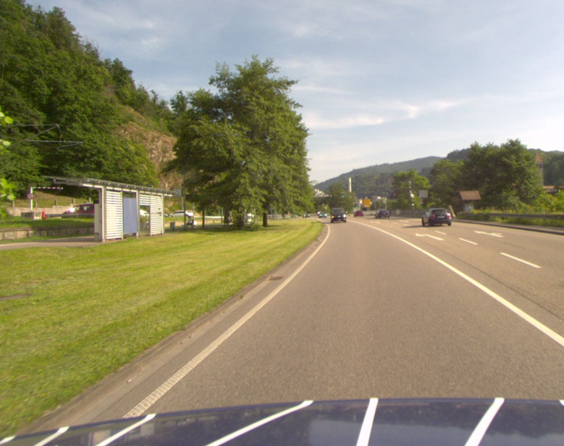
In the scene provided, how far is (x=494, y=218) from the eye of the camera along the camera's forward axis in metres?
27.7

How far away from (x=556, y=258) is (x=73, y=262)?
1636cm

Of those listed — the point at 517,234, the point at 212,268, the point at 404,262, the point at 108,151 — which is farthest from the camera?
the point at 108,151

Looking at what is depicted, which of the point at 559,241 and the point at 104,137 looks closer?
the point at 559,241

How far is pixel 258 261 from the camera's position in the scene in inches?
499

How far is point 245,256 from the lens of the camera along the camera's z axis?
49.8 ft

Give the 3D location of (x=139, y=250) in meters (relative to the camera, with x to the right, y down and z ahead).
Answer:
(-5.91, 1.18, 18.48)

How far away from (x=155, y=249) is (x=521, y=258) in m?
16.0

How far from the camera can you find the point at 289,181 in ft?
104

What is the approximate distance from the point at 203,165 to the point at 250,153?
4.79m

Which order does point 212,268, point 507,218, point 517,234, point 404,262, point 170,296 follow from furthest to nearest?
point 507,218 → point 517,234 → point 212,268 → point 404,262 → point 170,296

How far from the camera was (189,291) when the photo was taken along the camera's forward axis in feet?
28.4

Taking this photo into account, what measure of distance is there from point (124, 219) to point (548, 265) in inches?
767

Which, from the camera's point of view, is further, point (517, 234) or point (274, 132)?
point (274, 132)

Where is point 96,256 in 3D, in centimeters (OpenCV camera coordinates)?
(-676, 127, 1666)

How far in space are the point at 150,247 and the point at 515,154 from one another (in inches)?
1750

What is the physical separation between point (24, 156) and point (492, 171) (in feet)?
224

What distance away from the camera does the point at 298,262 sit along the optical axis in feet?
40.9

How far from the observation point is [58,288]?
11.0 m

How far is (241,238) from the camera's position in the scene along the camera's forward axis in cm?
2595

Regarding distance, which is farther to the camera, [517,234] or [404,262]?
[517,234]

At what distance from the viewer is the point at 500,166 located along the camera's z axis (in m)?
45.2

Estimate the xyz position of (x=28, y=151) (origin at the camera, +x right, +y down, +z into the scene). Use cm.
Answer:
(-3654, -1102, 6731)
